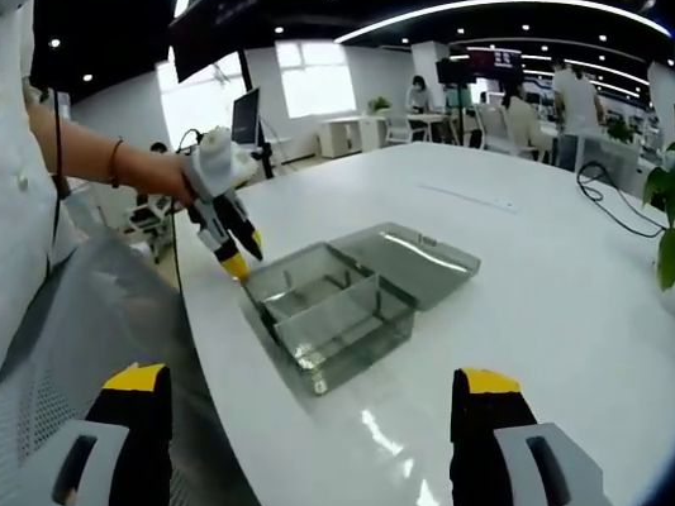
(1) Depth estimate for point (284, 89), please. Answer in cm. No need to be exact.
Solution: About 443 cm
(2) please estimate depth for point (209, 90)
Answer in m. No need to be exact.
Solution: About 3.74 m
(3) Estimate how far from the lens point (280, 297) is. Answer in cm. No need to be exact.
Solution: About 32 cm
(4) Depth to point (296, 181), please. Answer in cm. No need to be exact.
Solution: About 82 cm
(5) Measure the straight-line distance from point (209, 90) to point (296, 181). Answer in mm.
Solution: About 4497 mm
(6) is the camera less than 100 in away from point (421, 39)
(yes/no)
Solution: No
